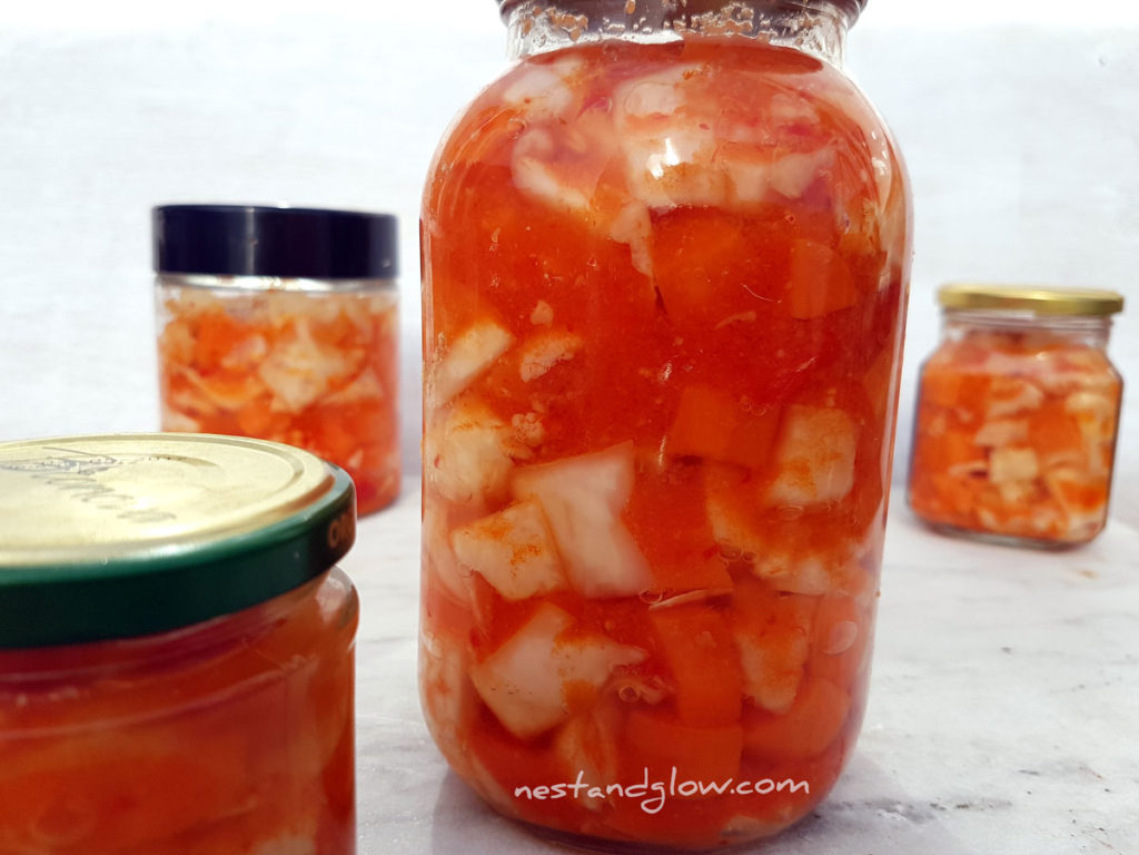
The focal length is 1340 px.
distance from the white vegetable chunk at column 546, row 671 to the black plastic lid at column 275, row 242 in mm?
225 mm

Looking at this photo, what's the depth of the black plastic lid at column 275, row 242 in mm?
470 mm

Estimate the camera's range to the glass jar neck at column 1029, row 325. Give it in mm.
491 mm

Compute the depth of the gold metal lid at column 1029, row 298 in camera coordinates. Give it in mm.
477 mm

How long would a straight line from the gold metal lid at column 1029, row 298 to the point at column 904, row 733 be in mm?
188 mm

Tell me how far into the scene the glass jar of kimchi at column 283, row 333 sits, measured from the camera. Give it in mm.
479 mm

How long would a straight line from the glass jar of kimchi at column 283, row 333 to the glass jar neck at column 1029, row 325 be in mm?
271 mm

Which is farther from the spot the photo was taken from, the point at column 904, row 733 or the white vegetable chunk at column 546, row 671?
The point at column 904, row 733

